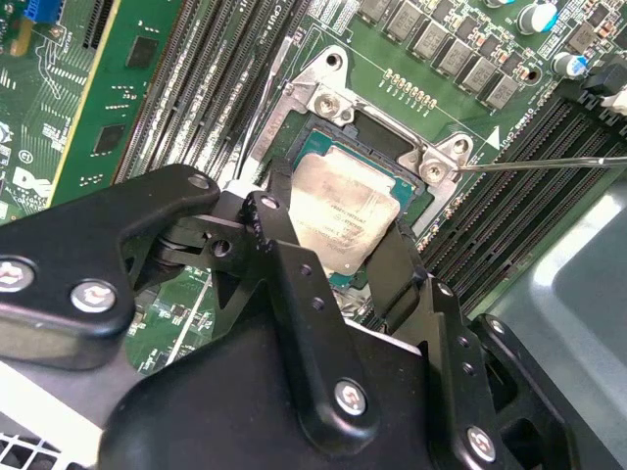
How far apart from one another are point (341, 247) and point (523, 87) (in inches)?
3.39

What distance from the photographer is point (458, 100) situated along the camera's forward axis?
0.137m

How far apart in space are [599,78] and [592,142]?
0.029 meters

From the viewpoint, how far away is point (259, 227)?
0.099m

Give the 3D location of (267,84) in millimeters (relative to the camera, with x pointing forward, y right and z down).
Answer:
(134, -15, -51)

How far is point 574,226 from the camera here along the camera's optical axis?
161 mm

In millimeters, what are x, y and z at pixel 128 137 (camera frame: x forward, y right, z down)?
(137, -65, -34)

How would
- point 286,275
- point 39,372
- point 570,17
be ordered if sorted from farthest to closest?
1. point 570,17
2. point 286,275
3. point 39,372

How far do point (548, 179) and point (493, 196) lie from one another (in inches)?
0.84

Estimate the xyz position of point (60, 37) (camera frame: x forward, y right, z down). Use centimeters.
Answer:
(12.7, -8.3, -6.5)

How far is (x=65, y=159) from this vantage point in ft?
0.366

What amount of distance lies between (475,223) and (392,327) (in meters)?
0.065

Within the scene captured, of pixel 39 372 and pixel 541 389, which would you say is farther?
pixel 541 389

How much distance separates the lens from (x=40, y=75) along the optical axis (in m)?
0.133

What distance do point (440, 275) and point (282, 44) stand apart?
112mm

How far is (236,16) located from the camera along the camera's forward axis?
123 millimetres

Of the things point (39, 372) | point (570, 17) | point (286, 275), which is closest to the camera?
point (39, 372)

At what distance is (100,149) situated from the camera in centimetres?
12.4

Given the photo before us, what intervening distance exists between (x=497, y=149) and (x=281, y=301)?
11.1 centimetres

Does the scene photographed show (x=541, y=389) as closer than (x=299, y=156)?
Yes

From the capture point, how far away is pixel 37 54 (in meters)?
0.129

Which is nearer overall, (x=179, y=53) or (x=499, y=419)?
(x=499, y=419)

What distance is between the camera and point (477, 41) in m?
0.128
